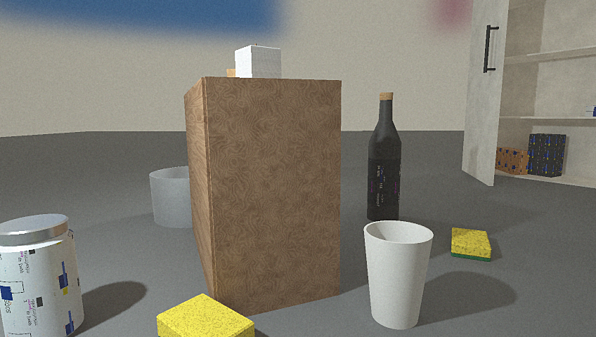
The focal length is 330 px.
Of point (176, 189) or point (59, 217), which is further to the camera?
point (176, 189)

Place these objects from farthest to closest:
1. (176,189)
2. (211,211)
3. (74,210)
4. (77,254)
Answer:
(74,210)
(176,189)
(77,254)
(211,211)

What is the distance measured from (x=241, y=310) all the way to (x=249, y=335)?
6.6 cm

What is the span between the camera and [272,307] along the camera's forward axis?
437 mm

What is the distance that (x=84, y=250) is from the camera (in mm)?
640

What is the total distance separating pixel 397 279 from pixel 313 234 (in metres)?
0.119

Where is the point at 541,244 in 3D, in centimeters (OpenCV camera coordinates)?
(47.0, 14.7, 64.3)

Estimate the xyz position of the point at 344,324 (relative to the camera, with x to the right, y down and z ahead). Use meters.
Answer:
(0.056, 0.191, 0.407)

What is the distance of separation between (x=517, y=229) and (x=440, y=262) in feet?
0.915

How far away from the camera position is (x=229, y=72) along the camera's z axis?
0.644 metres

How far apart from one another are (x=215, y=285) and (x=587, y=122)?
4.845ft

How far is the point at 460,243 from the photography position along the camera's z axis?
592 millimetres

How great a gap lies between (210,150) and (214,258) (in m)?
0.132

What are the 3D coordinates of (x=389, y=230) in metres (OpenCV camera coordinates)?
(0.122, 0.083, 0.444)

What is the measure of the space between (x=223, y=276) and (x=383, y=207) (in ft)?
1.548

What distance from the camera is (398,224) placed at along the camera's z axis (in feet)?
1.448

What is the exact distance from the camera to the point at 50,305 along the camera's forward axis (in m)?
0.368

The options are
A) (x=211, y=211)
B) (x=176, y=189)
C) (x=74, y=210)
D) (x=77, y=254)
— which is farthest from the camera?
(x=74, y=210)

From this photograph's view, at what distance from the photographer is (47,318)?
0.367m

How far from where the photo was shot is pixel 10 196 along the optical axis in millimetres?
1091

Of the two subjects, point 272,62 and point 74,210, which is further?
point 74,210

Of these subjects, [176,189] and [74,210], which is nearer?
[176,189]

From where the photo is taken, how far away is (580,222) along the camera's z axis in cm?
77.0
